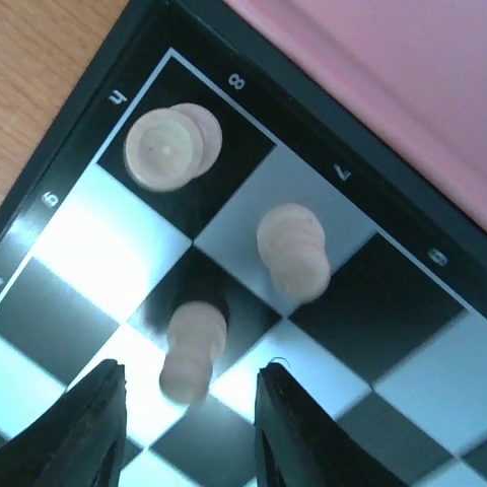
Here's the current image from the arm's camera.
Question: Horizontal and vertical move so the jaws point at the pink rounded tray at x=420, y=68 (millimeters)?
Answer: 54 to the right, 69 up

Question: Side offset from my fingertips to the board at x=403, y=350 (millimeters)?
Answer: 54 to the right

Question: how much further forward from fingertips to the board
I need it in millimeters. Leave out the unit.
Answer: 10

Question: The pink rounded tray: still ahead of the fingertips after they advance 20 millimeters in the direction they face?
Answer: yes

